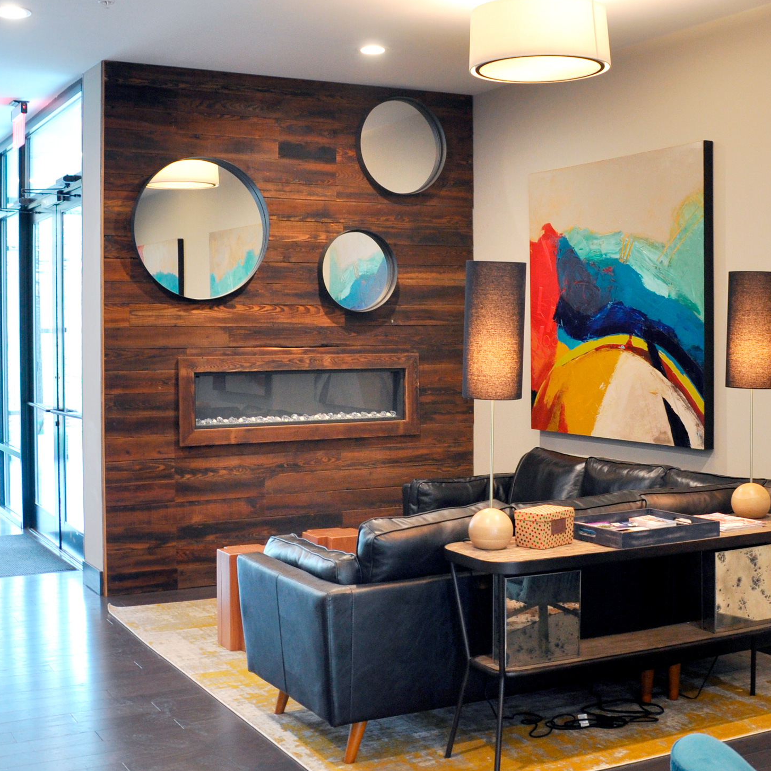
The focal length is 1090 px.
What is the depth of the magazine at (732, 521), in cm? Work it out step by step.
Edge pixels: (700, 515), (762, 526)
Real size ~ 23.8 cm
Size in pixels = sqrt((762 - 700)**2 + (526 - 515)**2) = 63 px
Depth = focal length * real size / size in pixels = 1090 * 23.8 / 63 = 411.8 cm
